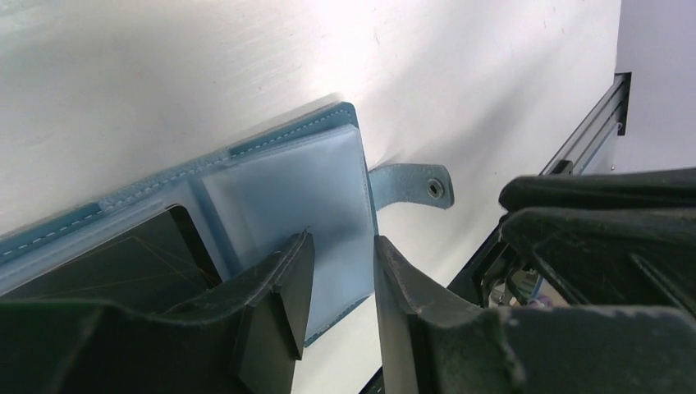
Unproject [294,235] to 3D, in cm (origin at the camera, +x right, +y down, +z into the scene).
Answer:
(-2.2, 1.3, 13.7)

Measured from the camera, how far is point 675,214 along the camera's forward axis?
106 mm

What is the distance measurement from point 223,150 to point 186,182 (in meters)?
0.018

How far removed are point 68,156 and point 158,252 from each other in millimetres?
37

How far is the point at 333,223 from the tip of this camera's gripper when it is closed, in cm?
1.5

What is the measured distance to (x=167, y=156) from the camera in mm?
117

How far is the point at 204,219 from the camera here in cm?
12.4

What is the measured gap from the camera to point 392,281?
92 mm

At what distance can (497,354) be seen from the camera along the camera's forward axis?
3.1cm

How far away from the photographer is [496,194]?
0.954 feet

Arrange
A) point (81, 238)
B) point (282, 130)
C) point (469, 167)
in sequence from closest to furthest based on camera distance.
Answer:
point (81, 238)
point (282, 130)
point (469, 167)

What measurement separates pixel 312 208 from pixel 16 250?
0.308 ft

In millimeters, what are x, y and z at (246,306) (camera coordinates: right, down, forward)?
(-22, 22, 73)

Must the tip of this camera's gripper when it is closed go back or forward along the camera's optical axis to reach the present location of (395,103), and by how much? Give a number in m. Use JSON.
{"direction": "forward", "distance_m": 0.036}

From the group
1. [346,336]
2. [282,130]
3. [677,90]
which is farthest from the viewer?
[677,90]

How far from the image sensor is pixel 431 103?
0.206 metres

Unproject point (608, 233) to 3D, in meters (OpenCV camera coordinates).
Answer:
(0.080, 0.010, 0.110)

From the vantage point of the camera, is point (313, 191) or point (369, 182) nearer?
point (313, 191)

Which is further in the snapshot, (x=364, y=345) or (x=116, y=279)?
(x=364, y=345)

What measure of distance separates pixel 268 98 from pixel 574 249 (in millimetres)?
121

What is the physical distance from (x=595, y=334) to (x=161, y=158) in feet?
0.402

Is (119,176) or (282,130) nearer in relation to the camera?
(119,176)

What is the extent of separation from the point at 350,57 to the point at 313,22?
2.4cm

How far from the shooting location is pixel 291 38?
13.8 centimetres

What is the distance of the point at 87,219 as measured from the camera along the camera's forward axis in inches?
4.09

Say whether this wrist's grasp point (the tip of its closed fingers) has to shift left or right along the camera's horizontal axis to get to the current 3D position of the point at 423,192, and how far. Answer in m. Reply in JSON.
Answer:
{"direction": "right", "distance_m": 0.042}

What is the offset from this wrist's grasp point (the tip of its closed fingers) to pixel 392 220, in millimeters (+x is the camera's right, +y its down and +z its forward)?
(28, -5, 56)
